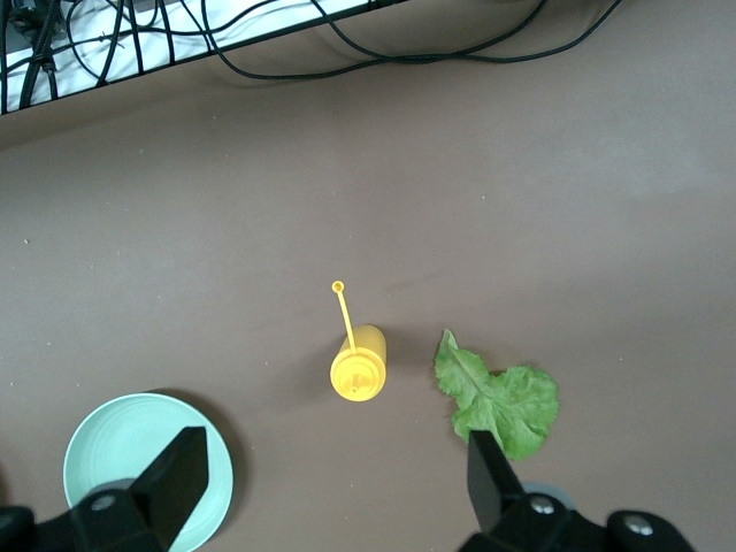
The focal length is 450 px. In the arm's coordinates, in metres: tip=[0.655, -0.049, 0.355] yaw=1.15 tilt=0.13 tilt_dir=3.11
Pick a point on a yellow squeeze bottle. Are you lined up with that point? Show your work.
Yellow squeeze bottle: at (359, 365)
Where the gripper would land: (369, 344)
Error right in the image ~ -0.008 m
Error up in the image ~ -0.012 m
Image right, in the arm's axes = (cos(yaw), sin(yaw)) = (cos(1.15), sin(1.15)) = (0.408, 0.913)
Image up, in the arm's axes = (-sin(yaw), cos(yaw)) = (-0.913, 0.408)
Move = error right * image right + error up * image up = -0.008 * (0.408, 0.913) + (-0.012) * (-0.913, 0.408) = (0.008, -0.012) m
New position = tip + move = (0.655, -0.049) + (0.008, -0.012) = (0.663, -0.061) m
Length of the move = sqrt(0.008**2 + (-0.012)**2) = 0.014 m
Lined up (within 0.02 m)? 0.014 < 0.02, so yes
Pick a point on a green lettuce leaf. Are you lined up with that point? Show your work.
Green lettuce leaf: at (514, 405)
Where the gripper would land: (369, 344)
Error right in the image ~ 0.159 m
Error up in the image ~ -0.087 m
Image right, in the arm's axes = (cos(yaw), sin(yaw)) = (cos(1.15), sin(1.15)) = (0.408, 0.913)
Image up, in the arm's axes = (-sin(yaw), cos(yaw)) = (-0.913, 0.408)
Move = error right * image right + error up * image up = 0.159 * (0.408, 0.913) + (-0.087) * (-0.913, 0.408) = (0.144, 0.110) m
New position = tip + move = (0.655, -0.049) + (0.144, 0.110) = (0.799, 0.061) m
Length of the move = sqrt(0.144**2 + 0.110**2) = 0.181 m
Lined up (within 0.02 m)? 0.181 >= 0.02, so no
